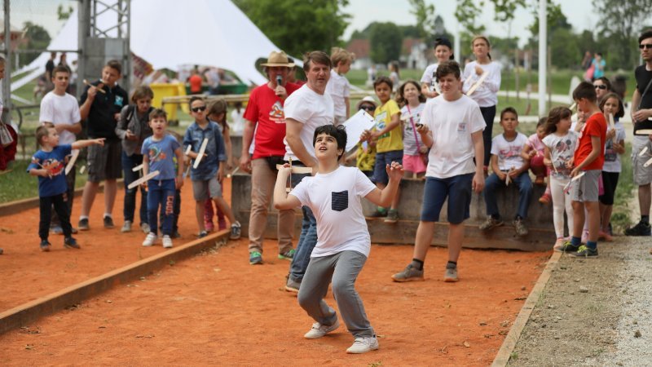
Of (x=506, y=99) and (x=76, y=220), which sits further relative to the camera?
(x=506, y=99)

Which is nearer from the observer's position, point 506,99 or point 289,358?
point 289,358

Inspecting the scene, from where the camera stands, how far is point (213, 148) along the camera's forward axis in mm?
11867

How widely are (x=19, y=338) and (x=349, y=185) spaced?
2718 millimetres

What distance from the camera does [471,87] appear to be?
11.7 meters

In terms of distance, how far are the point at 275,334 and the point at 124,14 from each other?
13677 mm

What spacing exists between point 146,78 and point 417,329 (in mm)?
23195

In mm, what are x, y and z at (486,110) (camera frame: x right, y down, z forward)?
(1926, -877, 11883)

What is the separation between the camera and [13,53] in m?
19.1

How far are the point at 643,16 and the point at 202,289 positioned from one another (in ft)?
241

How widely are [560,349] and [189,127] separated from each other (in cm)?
668

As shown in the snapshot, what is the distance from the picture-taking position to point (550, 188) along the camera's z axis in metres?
10.8

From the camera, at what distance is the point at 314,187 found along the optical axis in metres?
7.16

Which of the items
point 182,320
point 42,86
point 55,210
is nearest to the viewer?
point 182,320

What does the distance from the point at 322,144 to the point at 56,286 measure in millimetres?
3462

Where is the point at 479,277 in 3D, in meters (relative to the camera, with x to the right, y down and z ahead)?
(1.54, 0.95, 9.92)

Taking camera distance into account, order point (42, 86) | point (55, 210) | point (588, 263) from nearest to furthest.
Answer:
point (588, 263), point (55, 210), point (42, 86)

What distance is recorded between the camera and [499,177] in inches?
444

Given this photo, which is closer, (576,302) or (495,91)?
(576,302)

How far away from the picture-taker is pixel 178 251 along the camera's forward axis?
423 inches

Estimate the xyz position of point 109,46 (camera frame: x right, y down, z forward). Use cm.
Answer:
(-436, -277, 1991)

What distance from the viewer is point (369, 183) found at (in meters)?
7.14

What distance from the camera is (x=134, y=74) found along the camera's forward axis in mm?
25969
